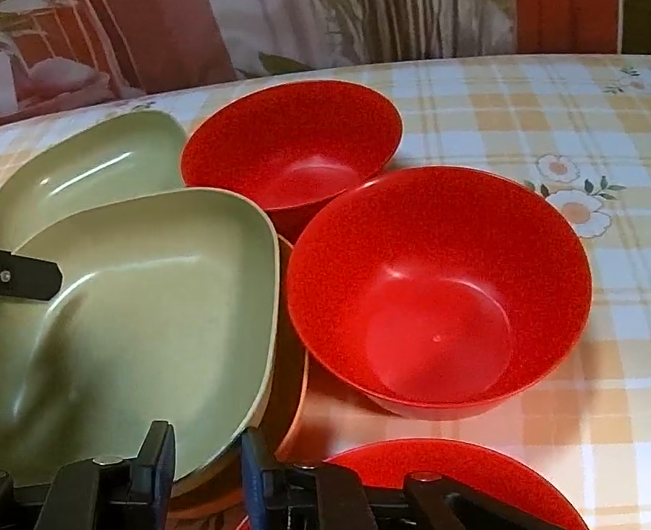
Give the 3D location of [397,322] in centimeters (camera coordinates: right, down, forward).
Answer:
(3.2, 2.5, 23.9)

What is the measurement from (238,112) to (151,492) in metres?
0.263

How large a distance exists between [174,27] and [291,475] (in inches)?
20.30

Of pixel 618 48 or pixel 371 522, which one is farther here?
pixel 618 48

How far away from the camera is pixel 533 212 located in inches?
8.62

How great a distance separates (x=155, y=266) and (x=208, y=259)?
2.5 centimetres

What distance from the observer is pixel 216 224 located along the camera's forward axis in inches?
8.74

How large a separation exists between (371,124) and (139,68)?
0.363 metres

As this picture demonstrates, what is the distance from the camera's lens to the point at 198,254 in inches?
8.86

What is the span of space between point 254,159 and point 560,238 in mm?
185

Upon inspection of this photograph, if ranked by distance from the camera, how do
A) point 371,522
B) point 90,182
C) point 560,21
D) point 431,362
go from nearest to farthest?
point 371,522
point 431,362
point 90,182
point 560,21

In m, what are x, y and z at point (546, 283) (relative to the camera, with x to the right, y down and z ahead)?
(0.092, 0.006, 0.212)

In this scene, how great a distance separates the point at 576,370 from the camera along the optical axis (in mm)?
216

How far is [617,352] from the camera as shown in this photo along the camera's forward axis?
21.7 centimetres

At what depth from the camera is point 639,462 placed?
0.183 meters

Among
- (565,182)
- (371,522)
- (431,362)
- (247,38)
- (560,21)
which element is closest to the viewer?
(371,522)

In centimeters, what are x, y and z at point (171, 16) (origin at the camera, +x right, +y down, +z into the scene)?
(-14.3, -25.4, 49.2)

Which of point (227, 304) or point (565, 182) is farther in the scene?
point (565, 182)

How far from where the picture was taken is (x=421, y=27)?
46.8 cm

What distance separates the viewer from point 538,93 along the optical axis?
364 mm

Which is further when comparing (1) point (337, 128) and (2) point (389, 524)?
(1) point (337, 128)

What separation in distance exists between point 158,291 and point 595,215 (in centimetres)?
23.1

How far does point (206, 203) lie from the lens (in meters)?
0.222
